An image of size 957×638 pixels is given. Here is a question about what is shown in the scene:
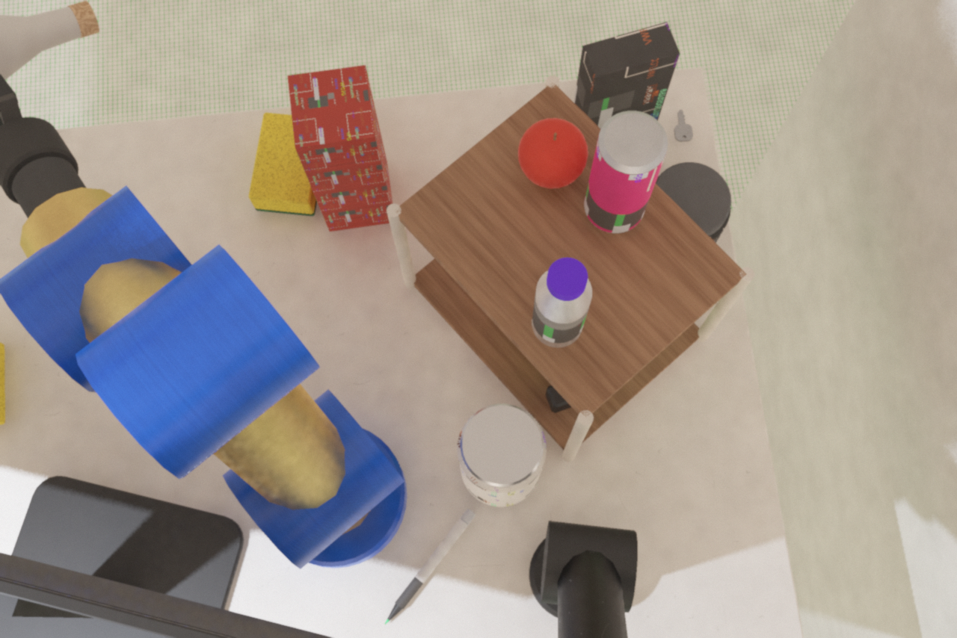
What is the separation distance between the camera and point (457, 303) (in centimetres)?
111.1

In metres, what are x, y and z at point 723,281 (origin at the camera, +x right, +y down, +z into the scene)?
(0.211, -0.032, 0.913)

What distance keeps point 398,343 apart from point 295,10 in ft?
3.332

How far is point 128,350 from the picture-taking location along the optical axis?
65.7 centimetres

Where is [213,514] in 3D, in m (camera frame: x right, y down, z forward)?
(-0.264, 0.195, 1.057)

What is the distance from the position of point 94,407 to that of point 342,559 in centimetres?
31.1

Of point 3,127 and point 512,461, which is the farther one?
point 512,461

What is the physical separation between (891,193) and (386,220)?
0.523 metres

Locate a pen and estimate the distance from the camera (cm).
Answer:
(431, 563), 104.0 cm

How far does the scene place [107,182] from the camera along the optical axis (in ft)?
3.833

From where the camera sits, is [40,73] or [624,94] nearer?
[624,94]

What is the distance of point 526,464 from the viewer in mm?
934

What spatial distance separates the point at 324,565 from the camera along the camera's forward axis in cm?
102.0

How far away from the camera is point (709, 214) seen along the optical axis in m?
1.047

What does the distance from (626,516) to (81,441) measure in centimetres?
56.0

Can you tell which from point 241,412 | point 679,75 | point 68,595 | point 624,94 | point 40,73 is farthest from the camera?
point 40,73

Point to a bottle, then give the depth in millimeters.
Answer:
(561, 302), 798 millimeters

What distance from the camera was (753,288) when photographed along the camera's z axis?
1611 mm

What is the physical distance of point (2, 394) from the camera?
109.5 cm
